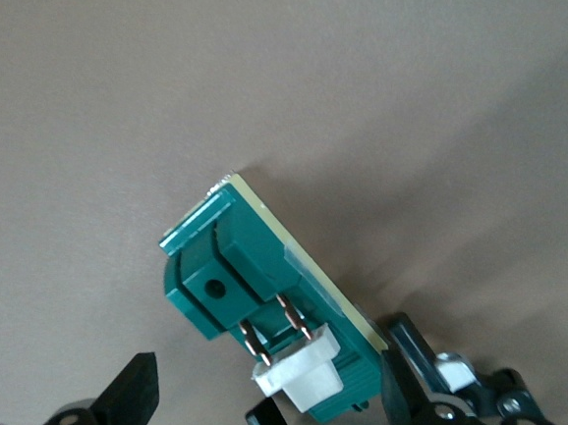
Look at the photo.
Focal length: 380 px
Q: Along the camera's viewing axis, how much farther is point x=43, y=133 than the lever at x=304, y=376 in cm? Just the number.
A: 3.7
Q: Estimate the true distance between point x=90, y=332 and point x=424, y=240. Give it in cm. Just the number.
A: 19.5
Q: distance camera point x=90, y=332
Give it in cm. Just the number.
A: 22.5
